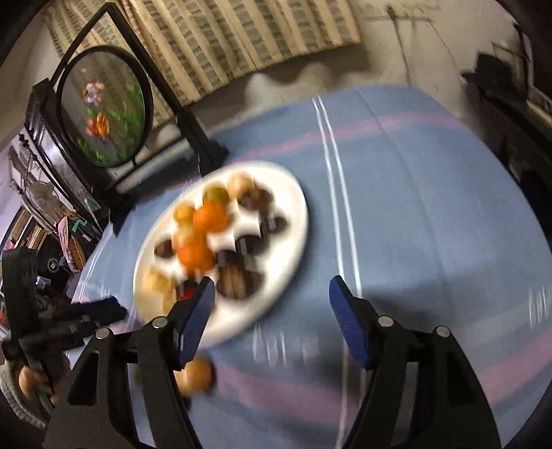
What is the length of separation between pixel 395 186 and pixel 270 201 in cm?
14.7

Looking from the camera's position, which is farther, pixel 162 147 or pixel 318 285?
pixel 162 147

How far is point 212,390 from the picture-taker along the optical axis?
5.83 inches

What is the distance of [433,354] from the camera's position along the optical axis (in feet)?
0.162

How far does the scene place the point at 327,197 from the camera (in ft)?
0.746

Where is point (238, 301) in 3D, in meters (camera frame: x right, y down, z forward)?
(-0.031, 0.067, 0.179)

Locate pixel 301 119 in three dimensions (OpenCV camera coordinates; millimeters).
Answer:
(53, -203, 368)

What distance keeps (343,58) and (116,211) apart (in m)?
1.006

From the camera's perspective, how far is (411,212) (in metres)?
0.169

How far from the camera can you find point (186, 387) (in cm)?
13.9

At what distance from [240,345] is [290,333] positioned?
51 mm

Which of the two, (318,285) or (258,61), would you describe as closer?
(318,285)

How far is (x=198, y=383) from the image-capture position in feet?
0.469

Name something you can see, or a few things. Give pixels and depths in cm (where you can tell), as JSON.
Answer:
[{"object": "tan fruit", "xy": [194, 374], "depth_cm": 14.6}, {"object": "black stand", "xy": [103, 107]}, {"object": "plate", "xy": [293, 214], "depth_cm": 21.6}]

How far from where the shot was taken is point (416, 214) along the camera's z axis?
6.51 inches

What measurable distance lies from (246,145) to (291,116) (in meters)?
0.111

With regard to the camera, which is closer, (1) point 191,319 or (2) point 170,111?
(1) point 191,319

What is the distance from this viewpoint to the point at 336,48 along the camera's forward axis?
620 millimetres
